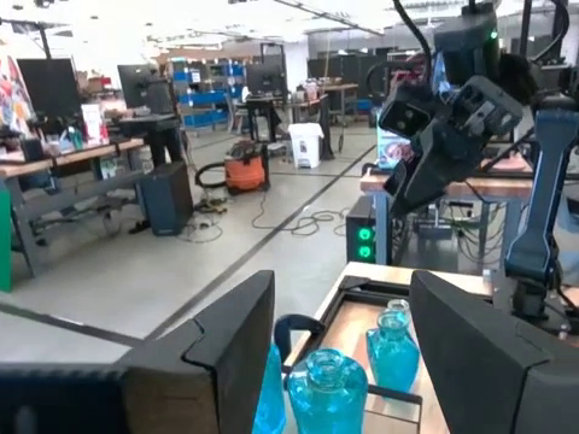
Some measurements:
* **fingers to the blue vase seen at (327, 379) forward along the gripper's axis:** 0.164 meters
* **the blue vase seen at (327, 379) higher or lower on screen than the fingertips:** lower
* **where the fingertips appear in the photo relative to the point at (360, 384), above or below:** above
